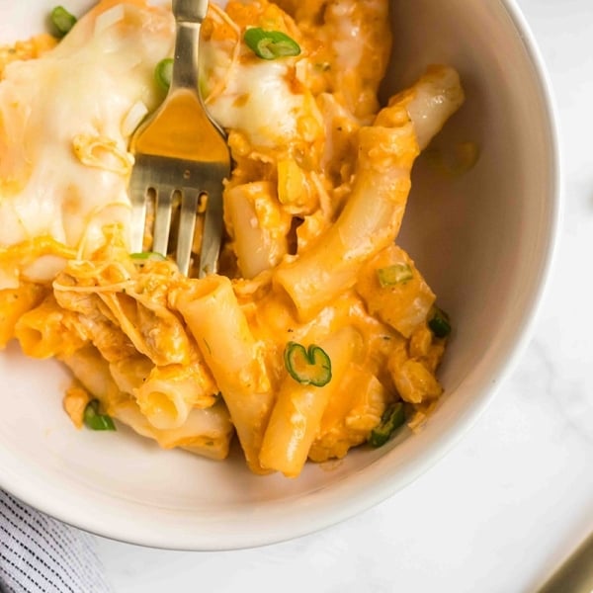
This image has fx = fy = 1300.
What distance separates the fork tines from the camera? (in inches) Leave out the unit.
Answer:
12.6
Find the depth of the sliced green onion at pixel (270, 43). (in inches) Leave out the unit.
Answer:
12.1
Estimate how far from the lens the spot at pixel (408, 13) is. (in inches) Leave out the unit.
Answer:
12.5
What is the direct line distance between the fork tines at pixel (179, 201) and the sliced green onion at pixel (270, 43)? (in inches) Leave out the unit.
Answer:
1.8
